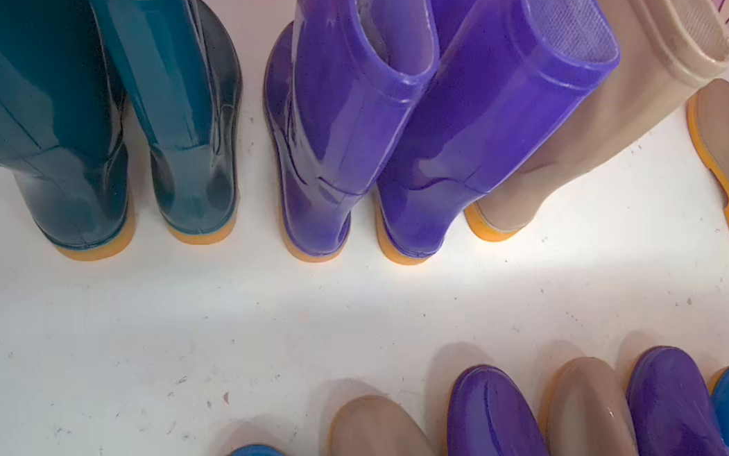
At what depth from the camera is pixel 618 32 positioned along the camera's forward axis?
0.837ft

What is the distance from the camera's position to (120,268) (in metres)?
0.397

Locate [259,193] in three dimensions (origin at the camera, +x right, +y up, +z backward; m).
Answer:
(-0.093, 0.029, -0.445)

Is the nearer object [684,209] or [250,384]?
[250,384]

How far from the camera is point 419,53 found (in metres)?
0.187

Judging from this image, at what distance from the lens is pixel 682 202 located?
1.771 feet

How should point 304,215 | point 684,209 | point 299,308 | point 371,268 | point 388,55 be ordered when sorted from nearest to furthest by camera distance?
point 388,55, point 304,215, point 299,308, point 371,268, point 684,209

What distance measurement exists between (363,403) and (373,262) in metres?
0.128

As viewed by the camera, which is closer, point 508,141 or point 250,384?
point 508,141

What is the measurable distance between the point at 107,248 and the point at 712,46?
42.2cm

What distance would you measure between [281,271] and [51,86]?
0.704 ft

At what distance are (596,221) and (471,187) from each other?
273 mm

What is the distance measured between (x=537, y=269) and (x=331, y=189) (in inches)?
10.54

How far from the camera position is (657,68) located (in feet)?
0.794

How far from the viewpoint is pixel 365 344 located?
40.2 cm

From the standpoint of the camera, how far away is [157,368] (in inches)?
14.55

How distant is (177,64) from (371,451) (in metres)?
0.255

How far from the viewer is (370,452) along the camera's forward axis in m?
0.325

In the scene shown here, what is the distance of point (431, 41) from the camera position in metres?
0.188

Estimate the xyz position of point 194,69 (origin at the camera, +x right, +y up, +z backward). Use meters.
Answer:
(-0.079, 0.070, -0.238)

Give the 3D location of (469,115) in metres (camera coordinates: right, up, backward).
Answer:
(0.060, 0.058, -0.259)

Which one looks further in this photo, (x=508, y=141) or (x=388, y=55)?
(x=508, y=141)

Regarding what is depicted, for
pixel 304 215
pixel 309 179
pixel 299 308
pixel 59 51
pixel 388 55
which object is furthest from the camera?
pixel 299 308
